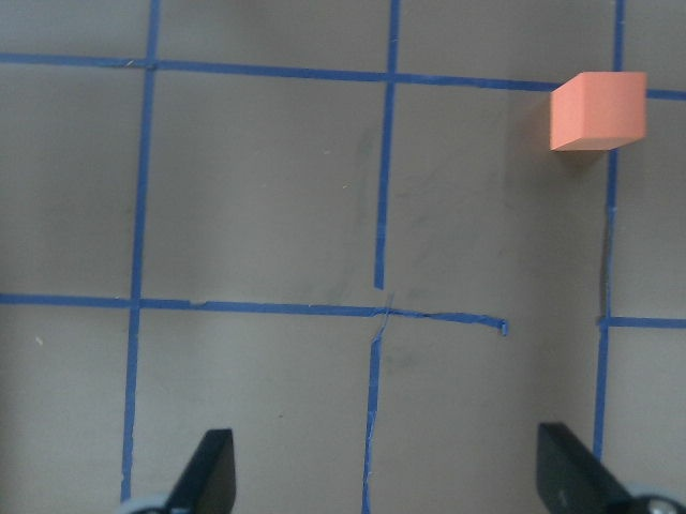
Give the depth of the spot at x=362, y=293 relative to the camera. Answer: 50.8 cm
What depth would a depth sensor at the camera report for the spot at x=194, y=63? Answer: 49.8 cm
If I'm looking through this camera, how far away is the spot at x=498, y=254? Answer: 51.3 cm
